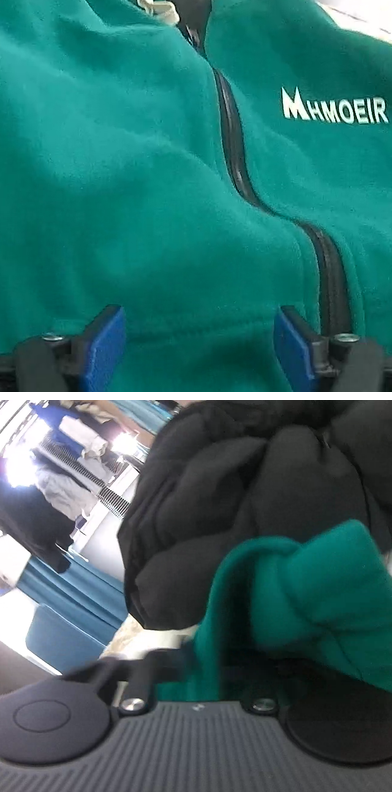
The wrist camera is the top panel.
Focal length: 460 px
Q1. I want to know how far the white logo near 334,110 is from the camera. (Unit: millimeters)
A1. about 380 mm

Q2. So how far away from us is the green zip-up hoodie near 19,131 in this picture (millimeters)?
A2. about 186 mm

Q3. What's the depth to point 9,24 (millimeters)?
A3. about 258 mm

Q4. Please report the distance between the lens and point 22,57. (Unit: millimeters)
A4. about 229 mm

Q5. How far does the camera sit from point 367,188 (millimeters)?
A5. about 314 mm

